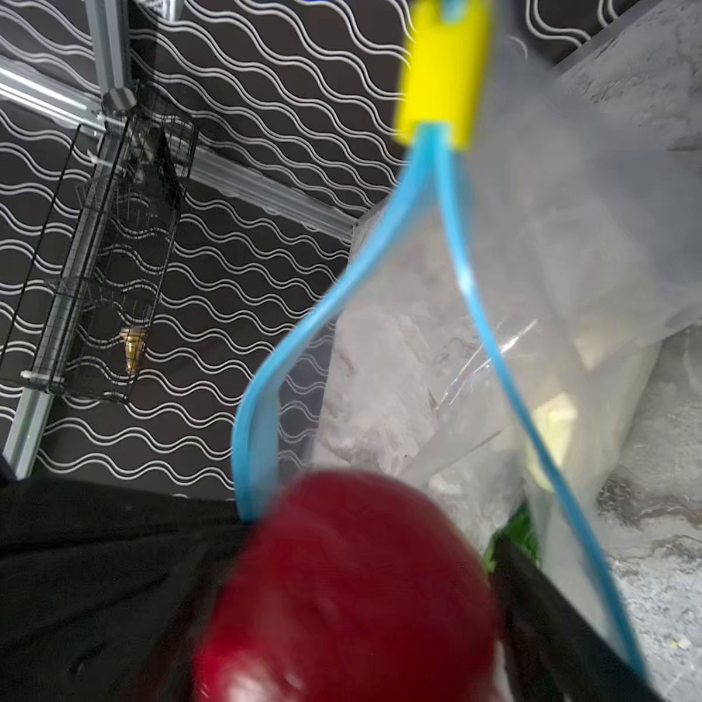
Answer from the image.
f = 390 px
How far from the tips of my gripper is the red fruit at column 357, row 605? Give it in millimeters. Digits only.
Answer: 20
